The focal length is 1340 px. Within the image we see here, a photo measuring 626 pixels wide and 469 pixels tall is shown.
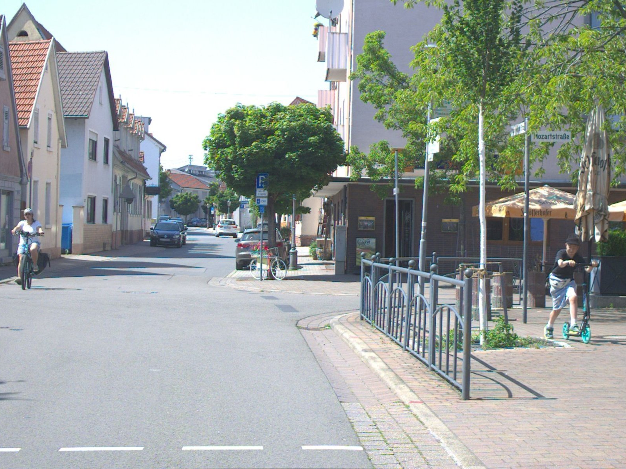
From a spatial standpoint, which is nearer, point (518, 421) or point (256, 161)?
point (518, 421)

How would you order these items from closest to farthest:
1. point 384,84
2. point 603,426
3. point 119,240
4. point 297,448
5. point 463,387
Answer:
point 297,448
point 603,426
point 463,387
point 384,84
point 119,240

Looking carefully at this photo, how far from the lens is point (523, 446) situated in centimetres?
869

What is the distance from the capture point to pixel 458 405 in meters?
10.6

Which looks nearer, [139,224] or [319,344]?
[319,344]

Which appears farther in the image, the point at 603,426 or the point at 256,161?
the point at 256,161

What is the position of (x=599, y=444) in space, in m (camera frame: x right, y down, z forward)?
(1.84, 1.34, 8.65)

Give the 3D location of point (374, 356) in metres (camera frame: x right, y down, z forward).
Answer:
(0.68, 1.34, 14.79)

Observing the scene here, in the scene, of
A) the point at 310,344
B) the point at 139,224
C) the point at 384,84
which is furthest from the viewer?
the point at 139,224

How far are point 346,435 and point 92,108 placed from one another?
4892 cm

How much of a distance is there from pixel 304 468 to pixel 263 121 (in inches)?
1185

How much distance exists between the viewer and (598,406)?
10.4 metres

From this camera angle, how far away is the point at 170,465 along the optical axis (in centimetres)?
796

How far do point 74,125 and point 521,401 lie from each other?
41387mm

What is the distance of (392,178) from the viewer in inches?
1434

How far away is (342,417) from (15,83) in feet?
108

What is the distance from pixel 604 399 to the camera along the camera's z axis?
35.6ft

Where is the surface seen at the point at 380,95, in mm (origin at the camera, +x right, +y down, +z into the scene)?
(1719, -3537, 34471)

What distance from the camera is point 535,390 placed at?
1139 centimetres

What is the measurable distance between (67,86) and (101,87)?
947cm

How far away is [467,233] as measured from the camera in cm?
4049

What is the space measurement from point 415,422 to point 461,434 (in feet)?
2.14

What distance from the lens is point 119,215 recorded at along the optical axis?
64737mm
